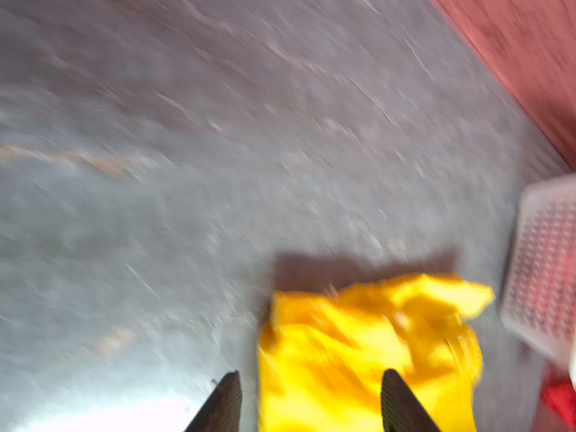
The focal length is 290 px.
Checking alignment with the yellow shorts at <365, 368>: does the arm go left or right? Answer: right
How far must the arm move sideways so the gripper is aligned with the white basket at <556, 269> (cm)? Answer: 31.3cm to the right
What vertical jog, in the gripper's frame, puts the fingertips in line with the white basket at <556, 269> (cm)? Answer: 12.4cm down
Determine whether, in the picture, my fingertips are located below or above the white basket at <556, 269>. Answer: below
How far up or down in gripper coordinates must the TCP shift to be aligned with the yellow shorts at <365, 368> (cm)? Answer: 10.3cm down
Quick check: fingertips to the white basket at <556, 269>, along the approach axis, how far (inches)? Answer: 9.2in
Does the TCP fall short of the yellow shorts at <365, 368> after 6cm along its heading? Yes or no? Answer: yes
